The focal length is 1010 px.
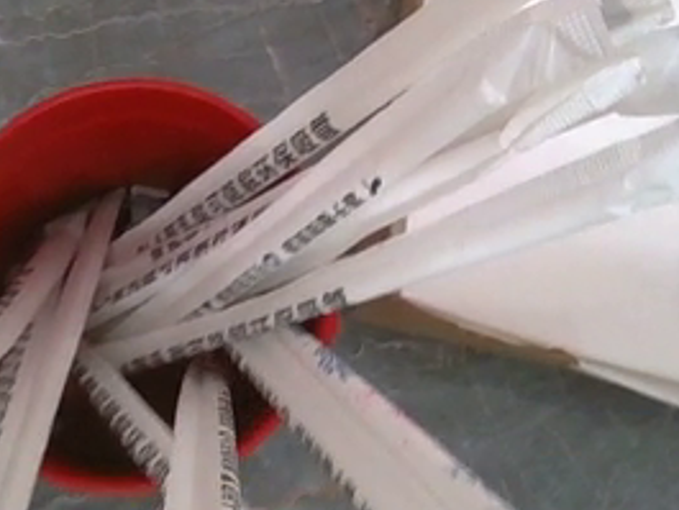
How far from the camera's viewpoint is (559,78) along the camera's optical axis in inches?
6.61

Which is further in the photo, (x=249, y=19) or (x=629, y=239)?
(x=249, y=19)

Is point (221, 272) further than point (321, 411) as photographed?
Yes

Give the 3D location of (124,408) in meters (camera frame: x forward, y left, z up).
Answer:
(0.225, 0.049, -0.035)

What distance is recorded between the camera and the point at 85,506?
32.2 centimetres

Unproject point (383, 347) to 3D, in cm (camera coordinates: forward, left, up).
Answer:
(34.8, -1.4, -3.1)

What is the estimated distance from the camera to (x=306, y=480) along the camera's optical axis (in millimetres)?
336

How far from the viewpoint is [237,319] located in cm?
23.0

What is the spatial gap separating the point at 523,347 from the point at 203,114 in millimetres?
124

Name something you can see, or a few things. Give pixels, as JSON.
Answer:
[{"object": "wrapped straw", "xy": [206, 498]}]

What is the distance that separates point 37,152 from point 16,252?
0.053 m

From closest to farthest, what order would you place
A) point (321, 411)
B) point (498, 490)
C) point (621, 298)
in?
point (321, 411), point (621, 298), point (498, 490)

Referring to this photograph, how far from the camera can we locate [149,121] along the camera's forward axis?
250mm

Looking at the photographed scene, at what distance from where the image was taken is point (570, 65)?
16.6 centimetres

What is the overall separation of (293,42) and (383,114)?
182 millimetres

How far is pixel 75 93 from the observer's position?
0.227m

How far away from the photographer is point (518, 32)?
0.163 m

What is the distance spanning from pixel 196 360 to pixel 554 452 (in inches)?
6.18
